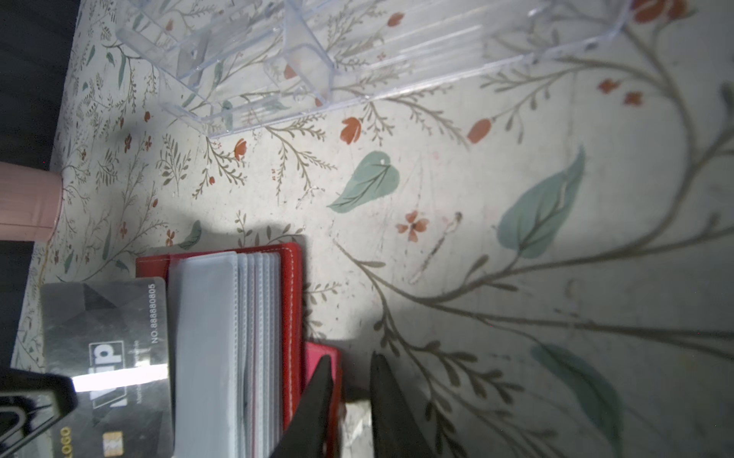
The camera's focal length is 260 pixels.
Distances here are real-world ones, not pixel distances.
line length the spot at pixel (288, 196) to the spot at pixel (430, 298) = 82mm
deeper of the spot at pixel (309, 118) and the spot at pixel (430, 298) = The spot at pixel (309, 118)
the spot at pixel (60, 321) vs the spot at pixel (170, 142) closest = The spot at pixel (60, 321)
